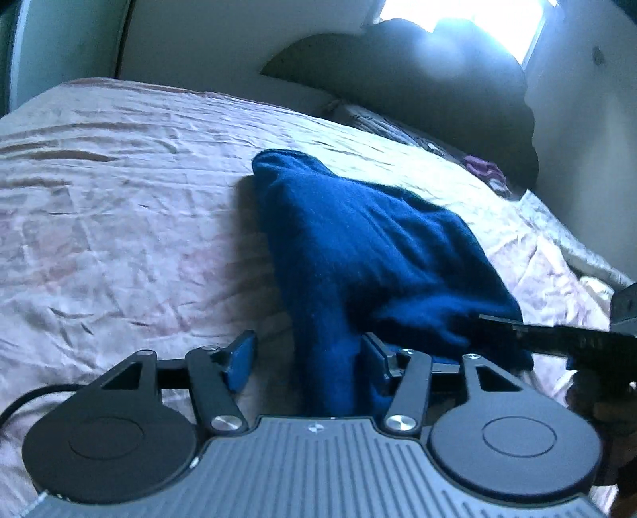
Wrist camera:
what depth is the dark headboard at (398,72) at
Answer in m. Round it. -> 1.25
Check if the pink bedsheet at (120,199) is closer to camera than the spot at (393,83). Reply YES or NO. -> YES
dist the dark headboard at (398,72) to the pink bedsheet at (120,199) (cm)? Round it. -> 153
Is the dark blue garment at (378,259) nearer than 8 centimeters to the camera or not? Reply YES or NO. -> NO
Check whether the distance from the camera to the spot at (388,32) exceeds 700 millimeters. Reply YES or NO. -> YES
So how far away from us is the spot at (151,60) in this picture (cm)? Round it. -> 101
